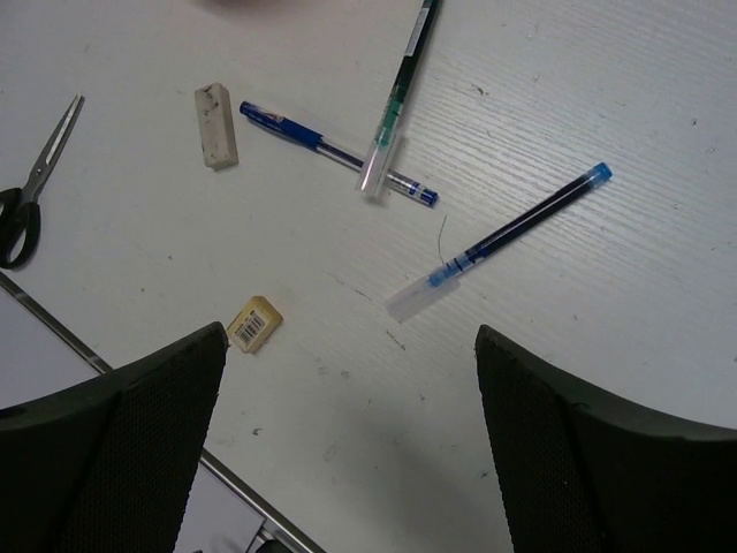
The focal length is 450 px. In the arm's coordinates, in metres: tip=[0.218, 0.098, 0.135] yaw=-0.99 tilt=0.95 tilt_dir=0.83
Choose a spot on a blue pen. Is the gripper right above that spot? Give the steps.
Blue pen: pixel (431, 287)
Going straight down, the gripper lands at: (425, 317)
Gap right in the picture ≈ 0.003 m
Gap up in the picture ≈ 0.018 m
Picture right, in the arm's axes = (cos(yaw), sin(yaw)) = (cos(-0.99), sin(-0.99)) = (0.549, -0.836)
Picture up, in the arm's axes = (-sin(yaw), cos(yaw)) = (0.836, 0.549)
Move = gap right × picture right + gap up × picture up = 0.003 × (0.549, -0.836) + 0.018 × (0.836, 0.549) = (0.017, 0.007) m
New position = tip + move = (0.218, 0.098) + (0.017, 0.007) = (0.235, 0.105) m
Distance to move = √(0.017² + 0.007²) = 0.018 m
Lined up (within 0.02 m)? 0.018 < 0.02, so yes
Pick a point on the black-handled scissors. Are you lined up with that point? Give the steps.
Black-handled scissors: pixel (19, 202)
Going straight down, the gripper lands at: (425, 317)
Gap right in the picture ≈ -0.345 m
Gap up in the picture ≈ 0.088 m
Picture right, in the arm's axes = (cos(yaw), sin(yaw)) = (cos(-0.99), sin(-0.99)) = (0.549, -0.836)
Picture up, in the arm's axes = (-sin(yaw), cos(yaw)) = (0.836, 0.549)
Move = gap right × picture right + gap up × picture up = -0.345 × (0.549, -0.836) + 0.088 × (0.836, 0.549) = (-0.116, 0.337) m
New position = tip + move = (0.218, 0.098) + (-0.116, 0.337) = (0.102, 0.435) m
Distance to move = √((-0.116)² + 0.337²) = 0.356 m
Lined up (within 0.02 m)? 0.356 ≥ 0.02, so no
